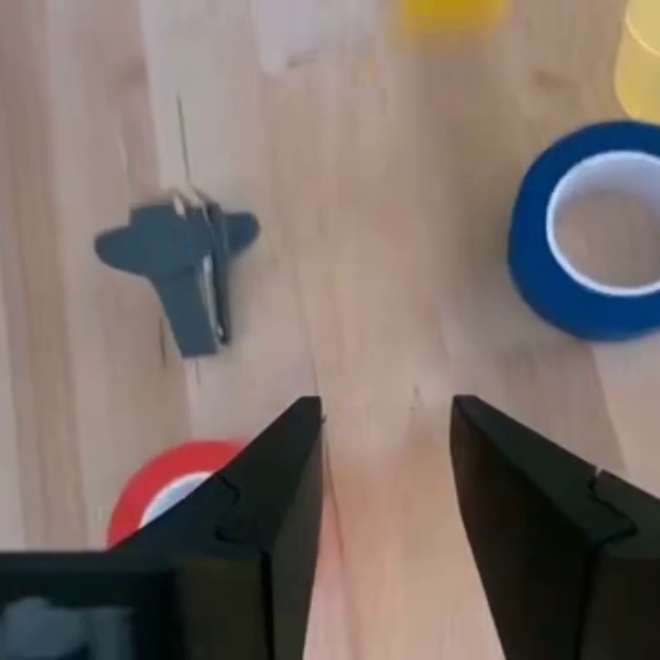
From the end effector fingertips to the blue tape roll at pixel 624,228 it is 0.12 m.
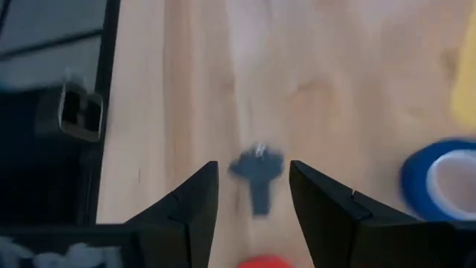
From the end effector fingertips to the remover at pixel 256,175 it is 0.06 m.
